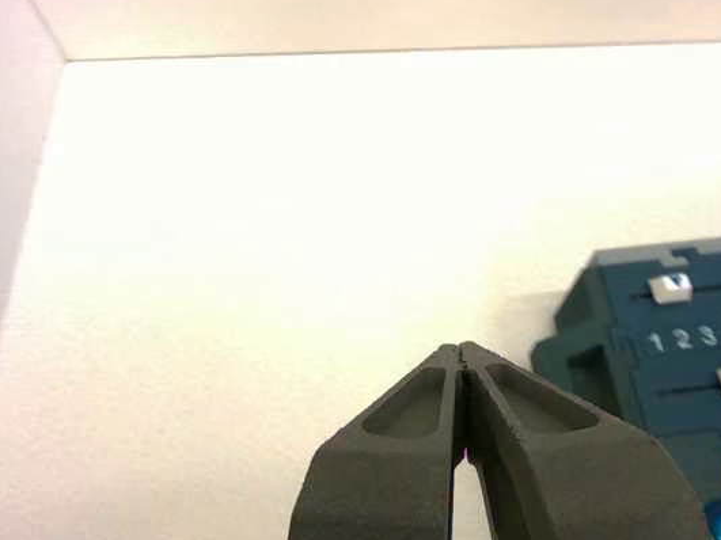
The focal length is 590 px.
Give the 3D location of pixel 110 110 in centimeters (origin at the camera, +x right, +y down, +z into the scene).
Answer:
(-20.8, -13.4, 51.4)

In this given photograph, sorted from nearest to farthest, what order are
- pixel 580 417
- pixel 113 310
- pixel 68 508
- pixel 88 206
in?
pixel 580 417, pixel 68 508, pixel 113 310, pixel 88 206

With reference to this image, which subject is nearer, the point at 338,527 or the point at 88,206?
the point at 338,527

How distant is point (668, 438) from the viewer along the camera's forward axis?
28.6 cm

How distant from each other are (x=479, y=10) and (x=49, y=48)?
0.361 meters

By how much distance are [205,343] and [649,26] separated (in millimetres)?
462

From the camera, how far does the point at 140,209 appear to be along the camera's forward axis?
46.9 cm

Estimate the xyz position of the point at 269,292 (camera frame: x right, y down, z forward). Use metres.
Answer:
(-0.064, 0.016, 0.431)

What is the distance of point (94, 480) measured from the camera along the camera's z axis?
1.254ft

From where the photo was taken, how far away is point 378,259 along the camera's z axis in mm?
436

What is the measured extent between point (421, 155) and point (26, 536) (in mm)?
369

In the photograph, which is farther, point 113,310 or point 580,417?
point 113,310

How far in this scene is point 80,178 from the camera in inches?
19.11

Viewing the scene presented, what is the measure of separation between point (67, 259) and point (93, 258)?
0.019m

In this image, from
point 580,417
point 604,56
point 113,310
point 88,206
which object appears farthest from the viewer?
point 604,56

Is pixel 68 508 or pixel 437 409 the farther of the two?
pixel 68 508

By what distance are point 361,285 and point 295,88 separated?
0.644 ft

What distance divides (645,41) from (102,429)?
54.5 centimetres

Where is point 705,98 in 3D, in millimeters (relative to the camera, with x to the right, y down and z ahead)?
(305, -152, 488)

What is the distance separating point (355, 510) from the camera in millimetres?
71

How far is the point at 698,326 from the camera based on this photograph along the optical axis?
1.018ft

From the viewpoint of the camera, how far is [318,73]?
51.9cm

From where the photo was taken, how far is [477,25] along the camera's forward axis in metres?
0.502
